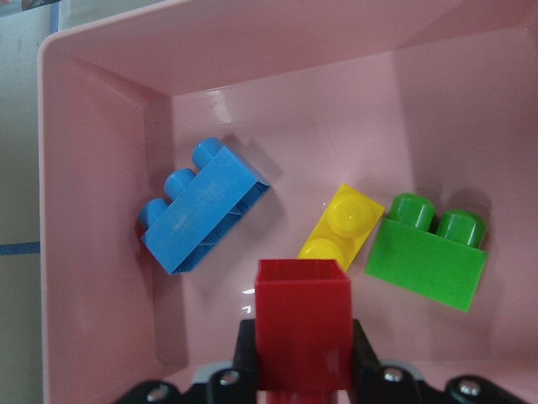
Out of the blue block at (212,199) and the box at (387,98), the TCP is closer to the blue block.
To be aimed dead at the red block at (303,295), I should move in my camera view up.
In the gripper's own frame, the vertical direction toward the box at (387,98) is up.
